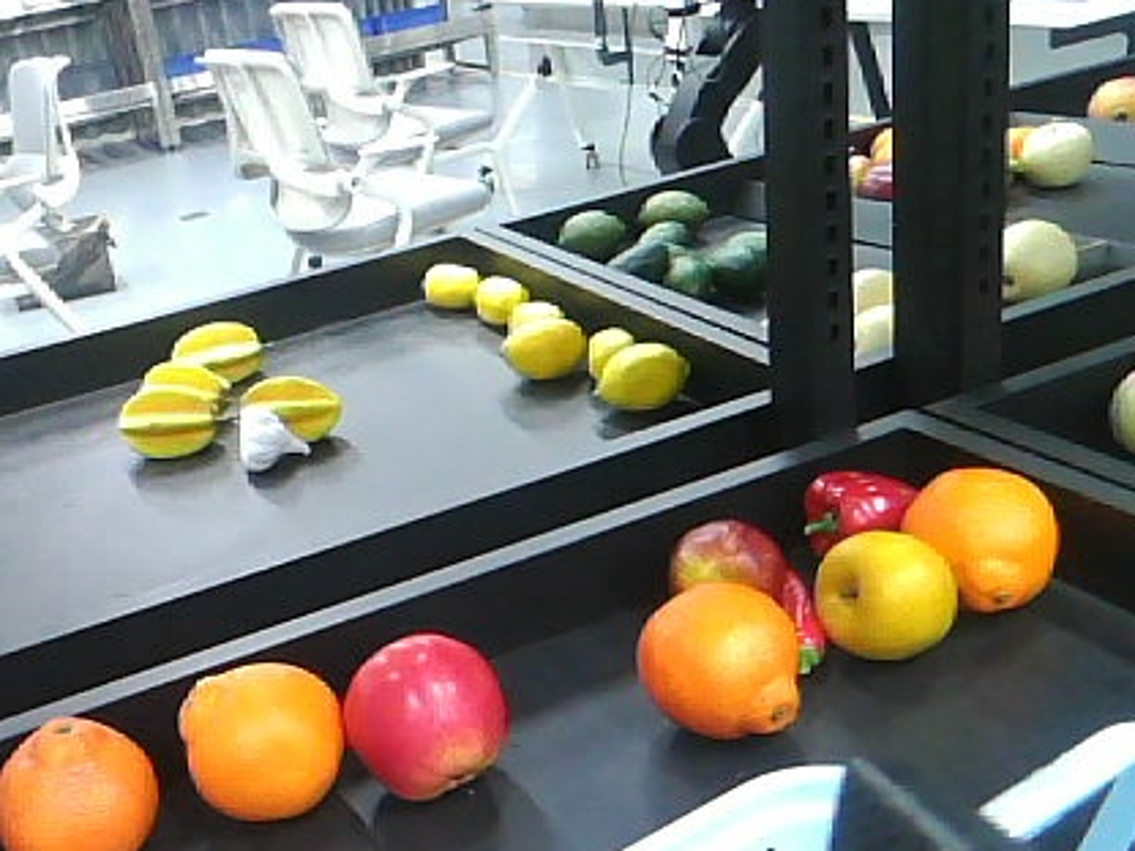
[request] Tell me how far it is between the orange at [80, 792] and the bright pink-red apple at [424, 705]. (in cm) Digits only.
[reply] 19.4
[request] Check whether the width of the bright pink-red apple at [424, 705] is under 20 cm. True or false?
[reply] True.
